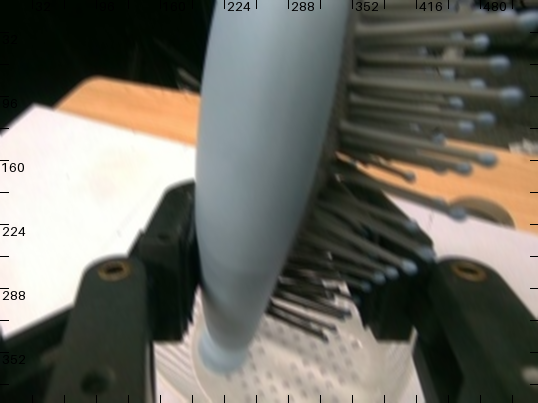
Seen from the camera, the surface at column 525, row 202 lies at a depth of 0.307 m.
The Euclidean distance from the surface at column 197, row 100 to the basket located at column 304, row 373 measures 0.351 m.
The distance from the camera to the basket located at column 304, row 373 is 0.228 m.
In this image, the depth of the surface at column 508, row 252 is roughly 0.262 m.
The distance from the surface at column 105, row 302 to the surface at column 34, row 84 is 1.328 m.
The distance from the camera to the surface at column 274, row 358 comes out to 0.235 m.
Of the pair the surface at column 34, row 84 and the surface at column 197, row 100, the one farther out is the surface at column 34, row 84.
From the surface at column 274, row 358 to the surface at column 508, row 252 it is 0.175 m.
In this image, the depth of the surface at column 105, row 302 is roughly 0.061 m.
